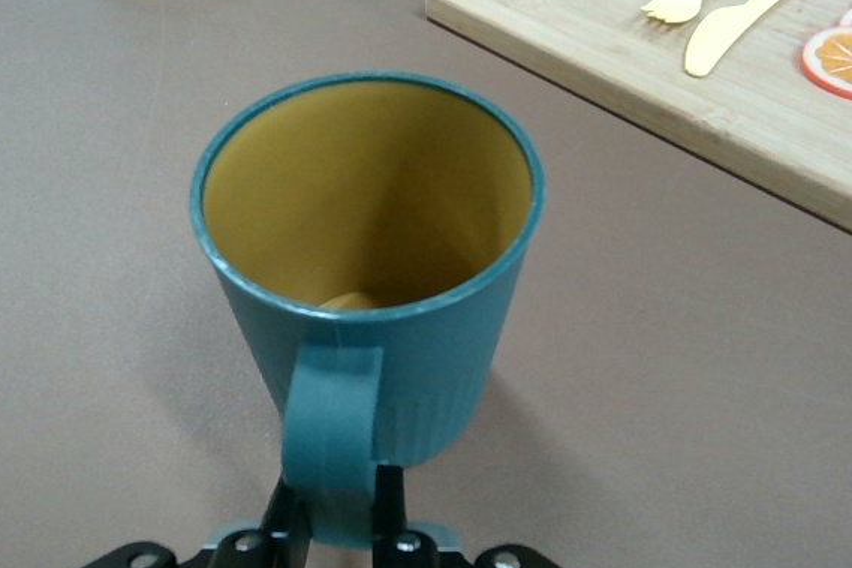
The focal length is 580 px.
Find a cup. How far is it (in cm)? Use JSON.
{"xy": [367, 203], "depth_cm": 19.2}
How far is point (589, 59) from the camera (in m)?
0.31
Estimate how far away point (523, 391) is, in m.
0.21
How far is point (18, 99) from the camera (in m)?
0.32
